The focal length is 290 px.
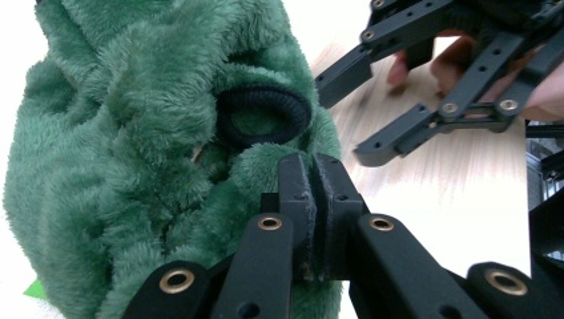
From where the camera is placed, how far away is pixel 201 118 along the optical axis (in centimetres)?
10.9

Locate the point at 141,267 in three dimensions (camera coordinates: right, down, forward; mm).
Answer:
(-50, 39, 102)

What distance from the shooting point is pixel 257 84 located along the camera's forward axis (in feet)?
0.39

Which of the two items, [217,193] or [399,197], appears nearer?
[217,193]

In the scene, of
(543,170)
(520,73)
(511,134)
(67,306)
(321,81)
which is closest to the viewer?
(67,306)

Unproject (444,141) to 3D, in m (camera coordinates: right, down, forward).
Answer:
(0.122, -0.013, 0.213)

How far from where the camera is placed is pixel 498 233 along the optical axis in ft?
0.61

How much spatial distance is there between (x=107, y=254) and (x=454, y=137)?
23.2 centimetres

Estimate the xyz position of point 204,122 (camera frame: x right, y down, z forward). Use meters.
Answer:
(-0.029, -0.014, 0.110)

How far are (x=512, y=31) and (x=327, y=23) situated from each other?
14.0 cm

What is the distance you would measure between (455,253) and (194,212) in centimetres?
15.2

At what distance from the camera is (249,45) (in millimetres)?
118

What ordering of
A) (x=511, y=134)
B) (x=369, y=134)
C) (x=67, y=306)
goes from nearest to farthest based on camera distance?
(x=67, y=306)
(x=369, y=134)
(x=511, y=134)

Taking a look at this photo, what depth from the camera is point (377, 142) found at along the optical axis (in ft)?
0.46

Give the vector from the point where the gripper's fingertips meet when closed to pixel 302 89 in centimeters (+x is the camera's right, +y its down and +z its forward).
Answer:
(-0.1, -3.8, 1.6)

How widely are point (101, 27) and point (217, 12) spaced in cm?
5.2

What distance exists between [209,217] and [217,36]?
0.07 metres

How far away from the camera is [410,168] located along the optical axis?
19.2 cm

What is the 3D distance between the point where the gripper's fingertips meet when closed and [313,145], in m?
0.03

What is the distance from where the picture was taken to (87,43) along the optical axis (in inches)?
4.72

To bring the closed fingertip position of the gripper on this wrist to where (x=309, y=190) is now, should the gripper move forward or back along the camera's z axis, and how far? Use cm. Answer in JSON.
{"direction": "back", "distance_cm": 2.9}

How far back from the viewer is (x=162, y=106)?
0.10m

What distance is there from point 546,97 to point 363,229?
0.551 ft

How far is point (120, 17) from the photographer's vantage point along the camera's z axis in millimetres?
118

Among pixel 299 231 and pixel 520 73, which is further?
pixel 520 73

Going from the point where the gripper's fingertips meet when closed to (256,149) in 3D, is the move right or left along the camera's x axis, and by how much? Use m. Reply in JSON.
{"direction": "left", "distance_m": 0.022}

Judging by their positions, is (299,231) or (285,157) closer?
(299,231)
